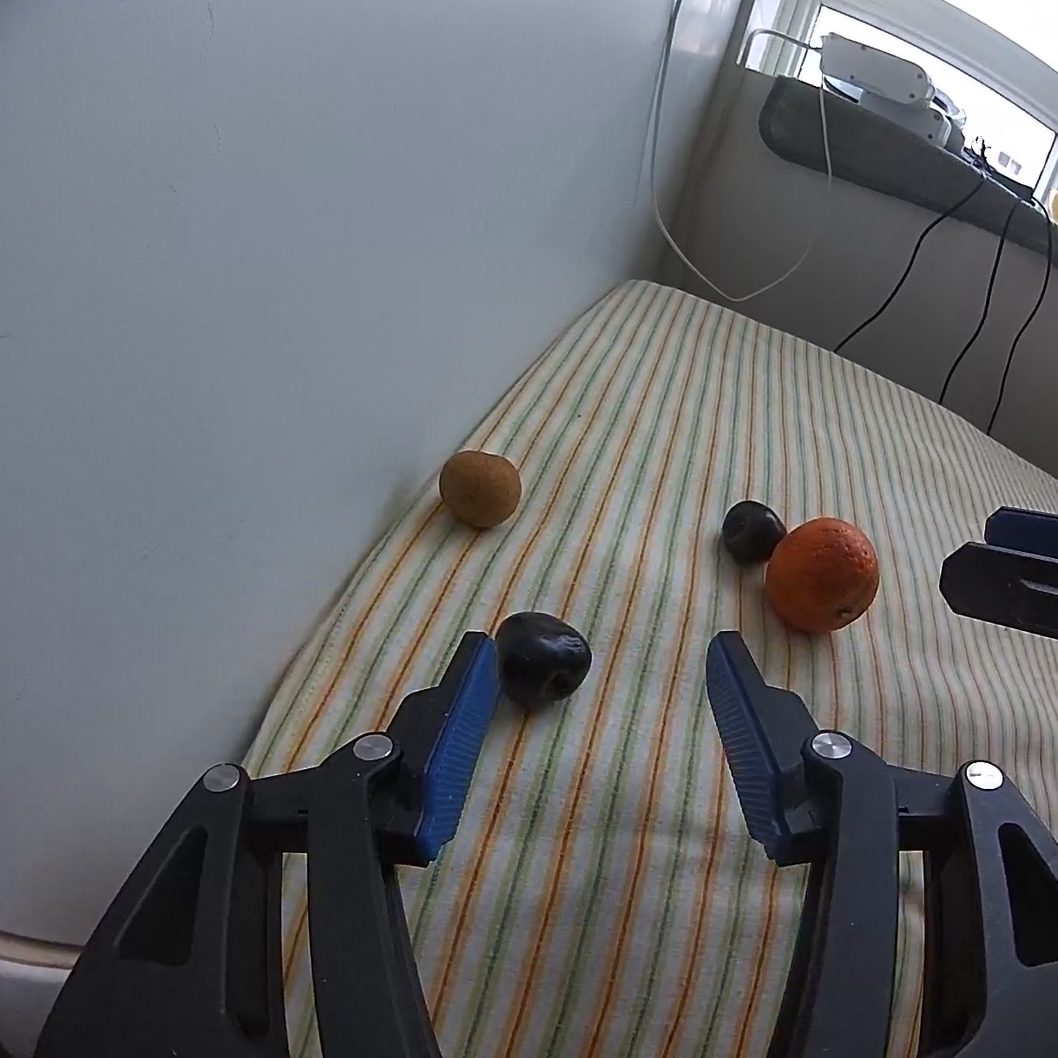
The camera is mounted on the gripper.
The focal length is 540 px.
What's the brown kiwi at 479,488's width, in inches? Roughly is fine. 1 inch.
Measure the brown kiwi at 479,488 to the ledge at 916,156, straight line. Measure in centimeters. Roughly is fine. 49 centimeters.
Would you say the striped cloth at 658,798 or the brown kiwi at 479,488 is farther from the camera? The brown kiwi.
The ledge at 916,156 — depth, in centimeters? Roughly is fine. 35 centimeters.
